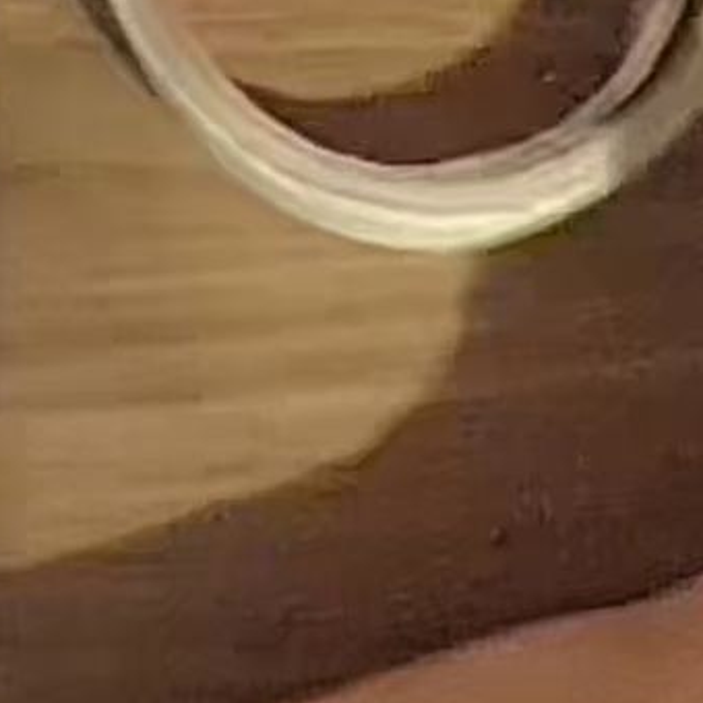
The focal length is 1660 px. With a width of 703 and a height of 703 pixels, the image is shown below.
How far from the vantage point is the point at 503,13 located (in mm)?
226

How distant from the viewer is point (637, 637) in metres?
0.182

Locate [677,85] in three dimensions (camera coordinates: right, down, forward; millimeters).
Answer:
(41, -33, 205)

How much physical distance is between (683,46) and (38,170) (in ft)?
0.281

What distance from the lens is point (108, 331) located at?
0.723 ft

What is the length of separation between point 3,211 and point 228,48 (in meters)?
0.037

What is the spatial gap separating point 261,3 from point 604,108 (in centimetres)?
5.1

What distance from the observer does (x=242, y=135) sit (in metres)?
0.201

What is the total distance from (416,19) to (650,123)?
4.0 centimetres

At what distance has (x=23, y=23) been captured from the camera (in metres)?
0.223

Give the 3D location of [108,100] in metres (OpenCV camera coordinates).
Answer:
(-0.033, -0.034, 0.226)

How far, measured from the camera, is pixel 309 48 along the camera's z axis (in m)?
0.224

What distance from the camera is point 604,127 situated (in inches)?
8.01

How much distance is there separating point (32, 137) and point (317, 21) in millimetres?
41

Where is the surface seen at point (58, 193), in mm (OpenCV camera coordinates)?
(-39, -21, 221)

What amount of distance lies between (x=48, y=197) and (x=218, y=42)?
3.1 cm

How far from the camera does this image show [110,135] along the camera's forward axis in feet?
0.738

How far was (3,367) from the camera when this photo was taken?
0.217 meters
